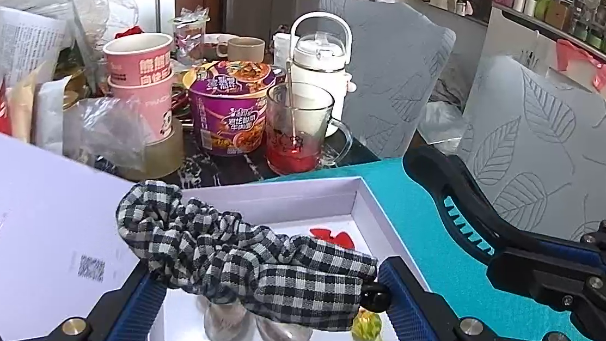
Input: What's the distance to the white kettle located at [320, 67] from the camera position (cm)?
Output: 47 cm.
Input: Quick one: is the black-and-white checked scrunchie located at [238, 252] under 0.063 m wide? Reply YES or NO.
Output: YES.
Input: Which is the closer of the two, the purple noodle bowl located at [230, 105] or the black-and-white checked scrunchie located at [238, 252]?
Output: The black-and-white checked scrunchie.
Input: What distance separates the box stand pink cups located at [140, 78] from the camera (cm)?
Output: 36 cm.
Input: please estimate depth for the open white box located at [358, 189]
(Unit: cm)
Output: 36 cm.
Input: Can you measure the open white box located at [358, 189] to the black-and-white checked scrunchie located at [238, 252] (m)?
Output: 0.28 m.
